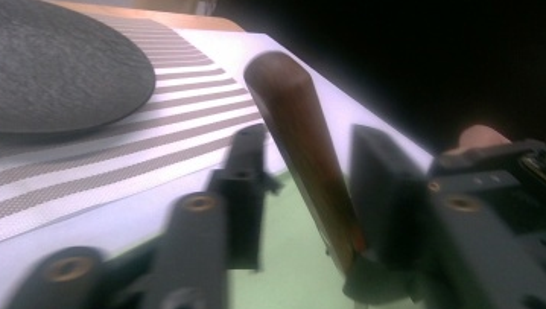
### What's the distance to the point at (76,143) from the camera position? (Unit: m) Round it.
0.24 m.

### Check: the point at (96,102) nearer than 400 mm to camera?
Yes.

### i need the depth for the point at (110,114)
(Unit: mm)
251 mm.

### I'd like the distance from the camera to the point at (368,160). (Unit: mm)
94 mm.

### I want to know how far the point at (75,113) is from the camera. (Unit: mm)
245 mm.

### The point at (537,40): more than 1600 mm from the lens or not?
No.

